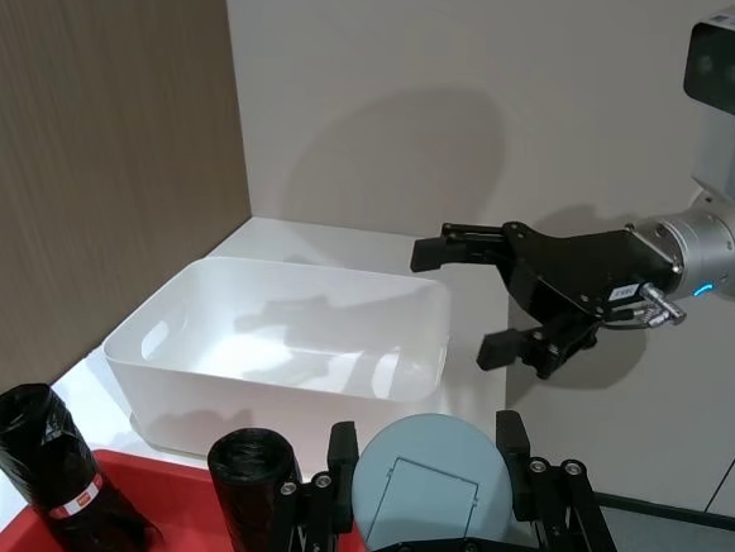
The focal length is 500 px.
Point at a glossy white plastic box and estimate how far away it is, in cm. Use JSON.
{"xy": [287, 348], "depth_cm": 61.0}
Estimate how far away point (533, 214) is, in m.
0.84
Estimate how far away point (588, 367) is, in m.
0.96
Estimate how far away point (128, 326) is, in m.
0.46
